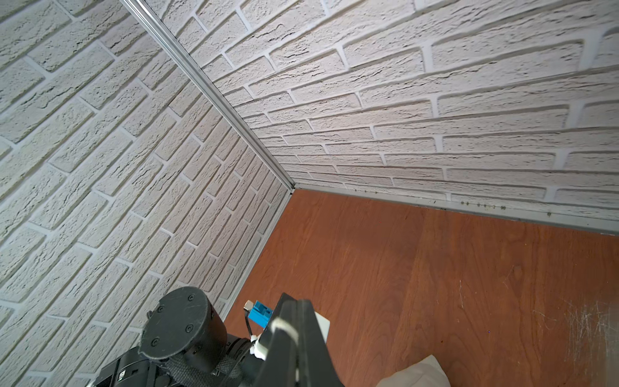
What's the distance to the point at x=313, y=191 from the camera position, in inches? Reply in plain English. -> The camera is separated from the point at x=313, y=191 by 35 in.
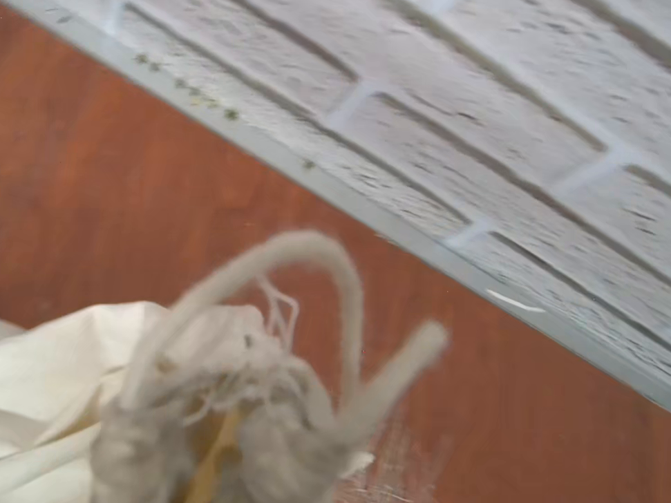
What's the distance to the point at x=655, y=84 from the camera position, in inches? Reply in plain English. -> The camera is separated from the point at x=655, y=84 by 12 in.
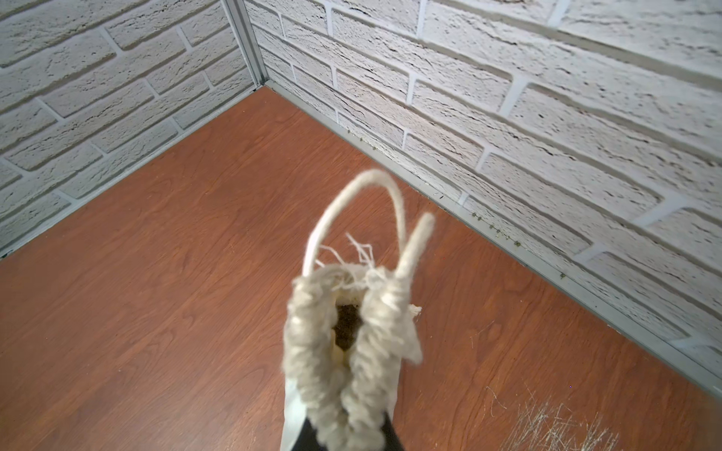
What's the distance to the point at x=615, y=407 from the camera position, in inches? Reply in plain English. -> The camera is separated from the point at x=615, y=407 by 12 in.
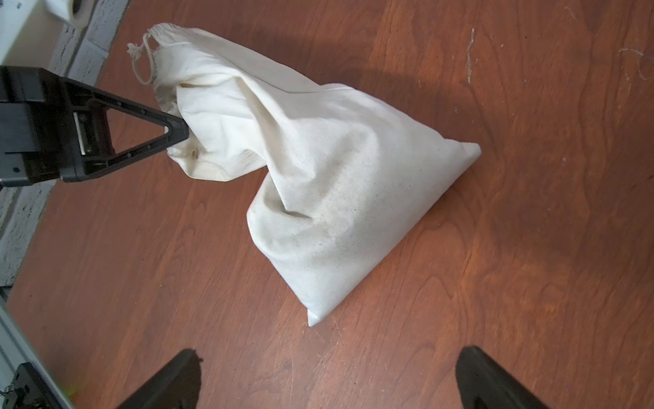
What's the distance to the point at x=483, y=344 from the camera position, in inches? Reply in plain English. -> The camera is separated from the point at x=483, y=344 by 8 in.
